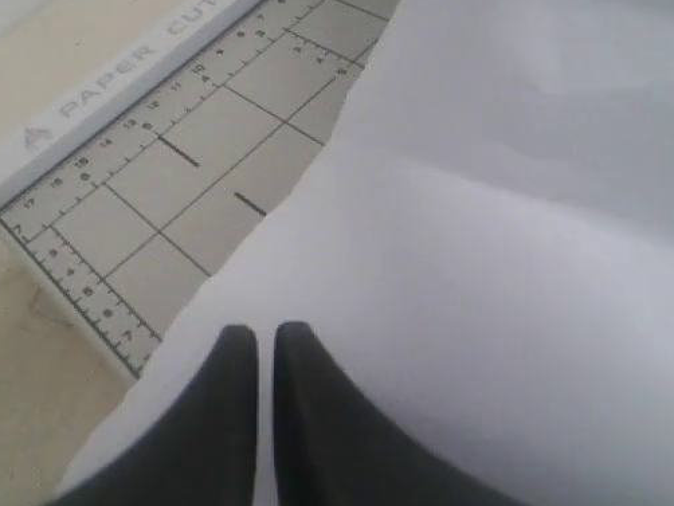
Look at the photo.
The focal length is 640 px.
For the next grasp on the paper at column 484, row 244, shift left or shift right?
Right.
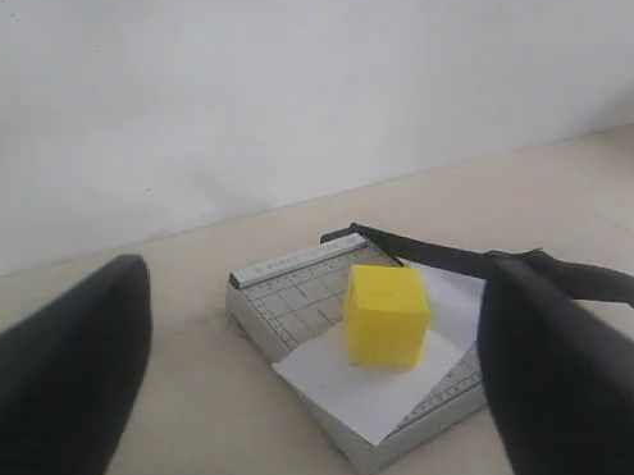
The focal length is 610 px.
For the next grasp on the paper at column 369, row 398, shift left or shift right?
Right.
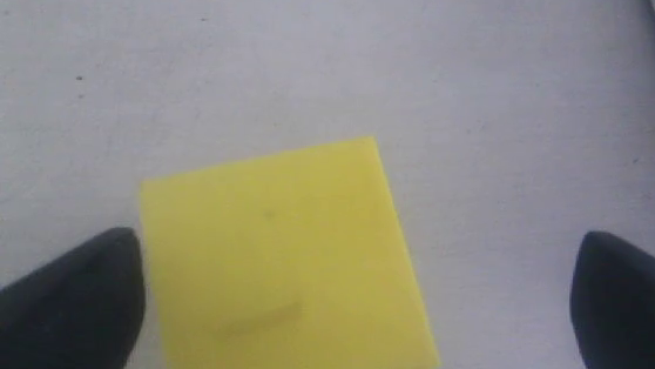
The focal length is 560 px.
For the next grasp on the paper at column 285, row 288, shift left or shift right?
Left.
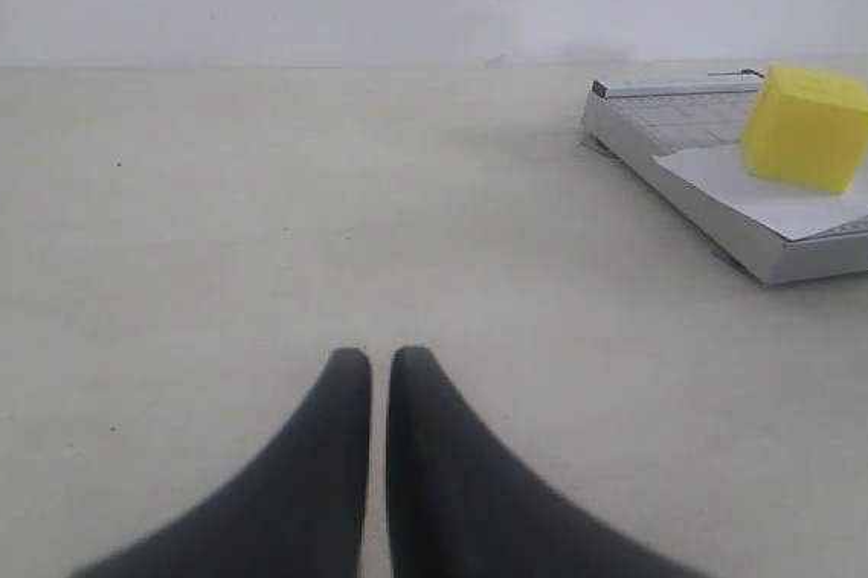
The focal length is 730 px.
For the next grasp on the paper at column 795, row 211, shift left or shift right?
Right.
